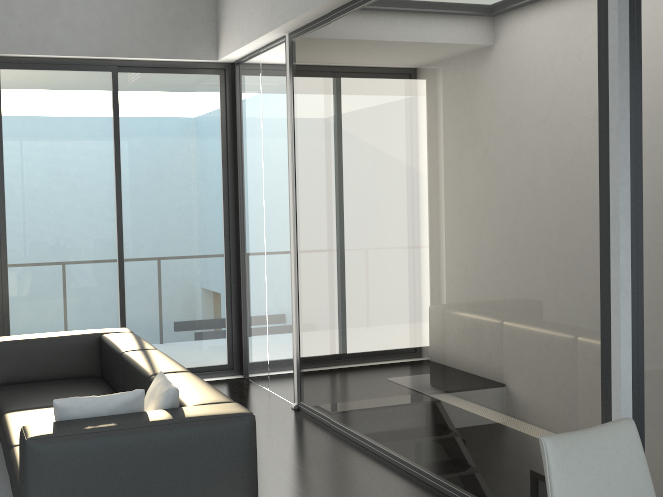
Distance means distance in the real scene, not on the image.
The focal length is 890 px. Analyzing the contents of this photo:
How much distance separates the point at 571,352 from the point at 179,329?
14.6 ft

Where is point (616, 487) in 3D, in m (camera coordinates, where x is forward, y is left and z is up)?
(2.13, -0.66, -0.56)

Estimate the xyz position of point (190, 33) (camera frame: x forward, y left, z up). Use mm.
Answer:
(7258, 1171, 1785)

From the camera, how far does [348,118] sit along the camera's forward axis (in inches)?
214

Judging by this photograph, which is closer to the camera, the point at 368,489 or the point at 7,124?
the point at 368,489

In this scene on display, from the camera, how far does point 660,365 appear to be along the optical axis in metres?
3.46

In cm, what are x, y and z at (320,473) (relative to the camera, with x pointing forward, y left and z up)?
(492, 7, -125)

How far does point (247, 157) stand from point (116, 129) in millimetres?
1097

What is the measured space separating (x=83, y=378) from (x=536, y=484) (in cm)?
307

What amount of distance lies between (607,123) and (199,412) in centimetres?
193

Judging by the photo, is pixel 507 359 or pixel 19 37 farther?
pixel 19 37

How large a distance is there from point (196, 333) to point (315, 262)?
1934mm

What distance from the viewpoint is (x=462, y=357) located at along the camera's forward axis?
4379 mm

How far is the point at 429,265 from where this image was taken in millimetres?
4628

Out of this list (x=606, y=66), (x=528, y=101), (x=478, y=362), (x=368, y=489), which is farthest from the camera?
(x=368, y=489)

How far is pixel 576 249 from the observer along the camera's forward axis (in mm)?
3579

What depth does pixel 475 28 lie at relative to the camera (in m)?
4.15

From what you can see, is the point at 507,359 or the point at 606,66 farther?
the point at 507,359

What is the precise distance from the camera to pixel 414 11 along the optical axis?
465 centimetres

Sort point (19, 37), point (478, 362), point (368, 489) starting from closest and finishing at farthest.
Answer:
point (478, 362)
point (368, 489)
point (19, 37)

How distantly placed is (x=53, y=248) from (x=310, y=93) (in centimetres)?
254

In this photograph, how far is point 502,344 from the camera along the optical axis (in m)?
4.07

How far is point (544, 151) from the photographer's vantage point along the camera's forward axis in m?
3.73
